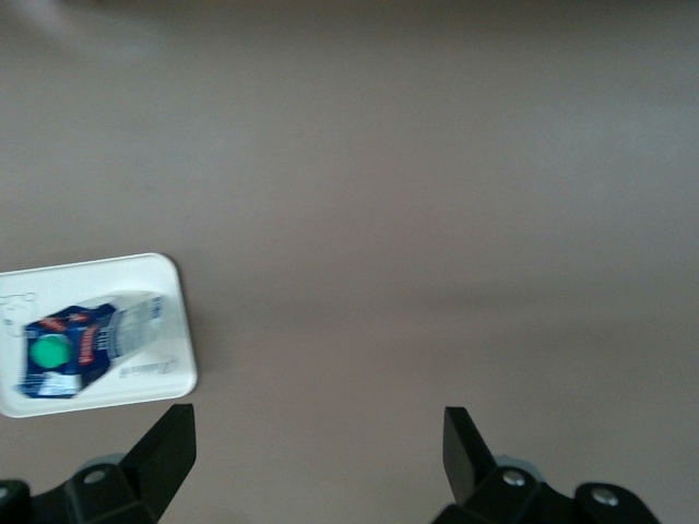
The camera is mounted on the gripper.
Question: Find the milk. Give the pixel, then the depth in mm.
Answer: (66, 349), 434 millimetres

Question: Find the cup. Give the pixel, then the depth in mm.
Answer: cup not visible

